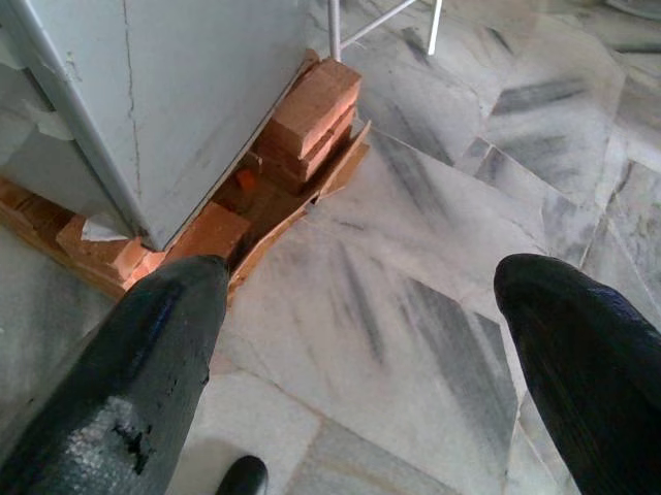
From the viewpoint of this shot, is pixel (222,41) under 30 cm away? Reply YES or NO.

NO

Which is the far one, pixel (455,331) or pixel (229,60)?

pixel (455,331)

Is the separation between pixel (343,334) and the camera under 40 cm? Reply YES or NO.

NO

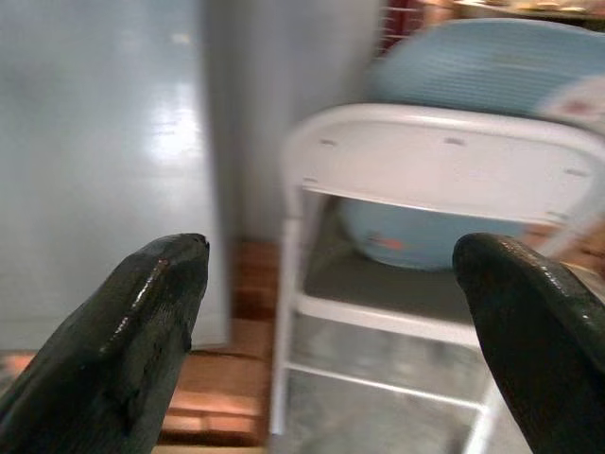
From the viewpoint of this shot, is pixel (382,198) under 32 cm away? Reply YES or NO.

NO

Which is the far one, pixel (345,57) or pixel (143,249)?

pixel (345,57)

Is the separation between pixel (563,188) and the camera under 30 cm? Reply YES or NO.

NO

